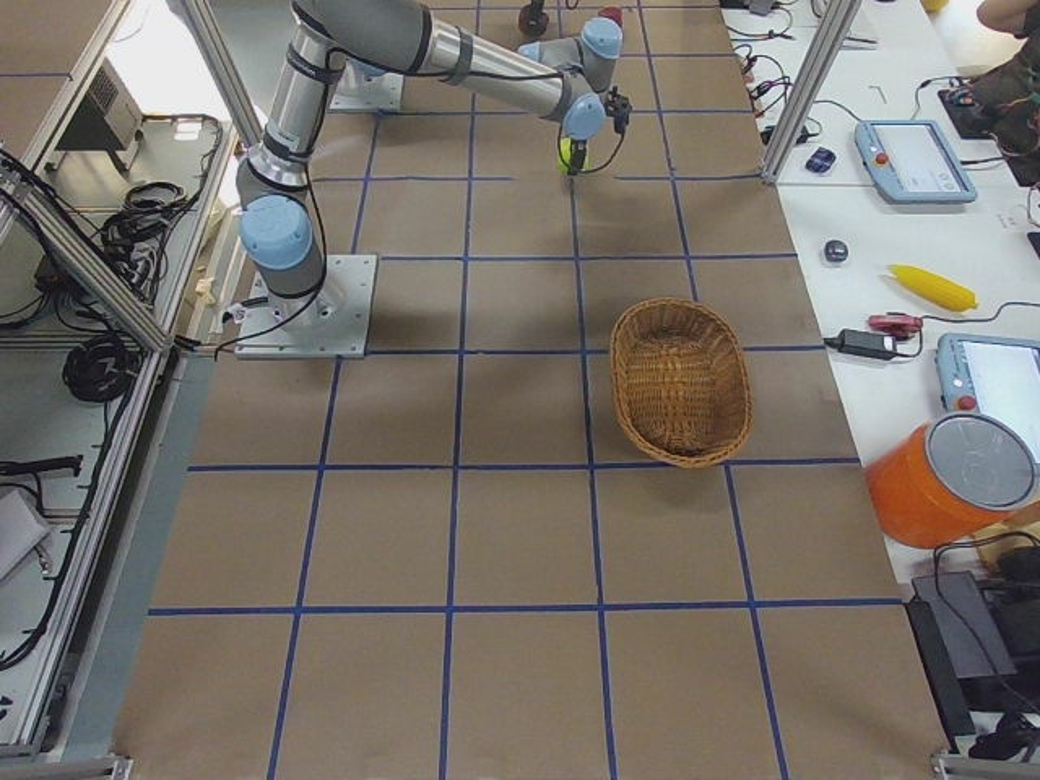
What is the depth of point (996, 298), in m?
1.332
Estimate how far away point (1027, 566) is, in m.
0.945
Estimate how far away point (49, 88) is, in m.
1.558
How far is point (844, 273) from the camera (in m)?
1.368
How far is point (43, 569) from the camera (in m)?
1.611
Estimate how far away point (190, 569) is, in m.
0.978
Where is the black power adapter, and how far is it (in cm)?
(860, 342), 125.8 cm
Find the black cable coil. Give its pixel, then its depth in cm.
(101, 369), 195.0 cm
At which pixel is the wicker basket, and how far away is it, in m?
(681, 372), 1.133 m
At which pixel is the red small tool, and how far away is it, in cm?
(896, 324), 127.2 cm
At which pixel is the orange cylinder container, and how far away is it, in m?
(953, 476), 0.911 m
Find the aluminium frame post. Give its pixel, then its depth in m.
(834, 33), 1.099 m
